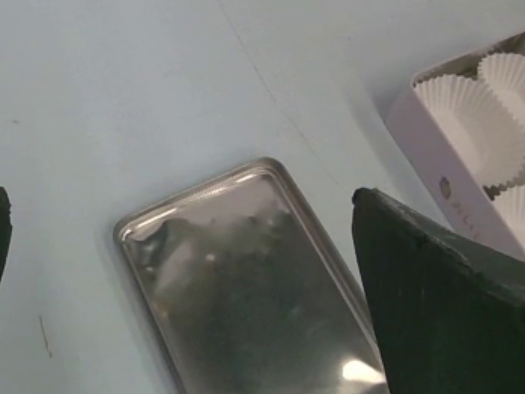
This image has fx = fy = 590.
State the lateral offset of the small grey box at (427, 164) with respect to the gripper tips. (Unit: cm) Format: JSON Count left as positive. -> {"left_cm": -16.0}
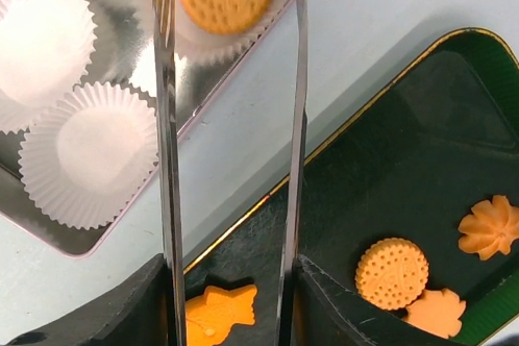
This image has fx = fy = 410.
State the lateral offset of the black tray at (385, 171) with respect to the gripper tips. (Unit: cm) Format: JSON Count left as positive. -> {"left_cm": -9.5}
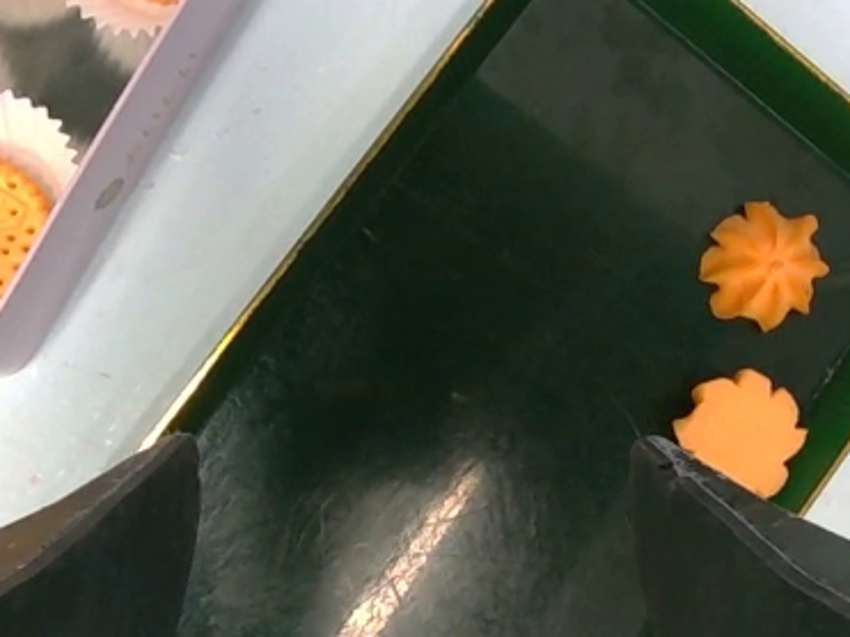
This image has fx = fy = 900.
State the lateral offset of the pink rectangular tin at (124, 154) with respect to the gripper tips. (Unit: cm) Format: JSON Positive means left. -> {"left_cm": 8.5}
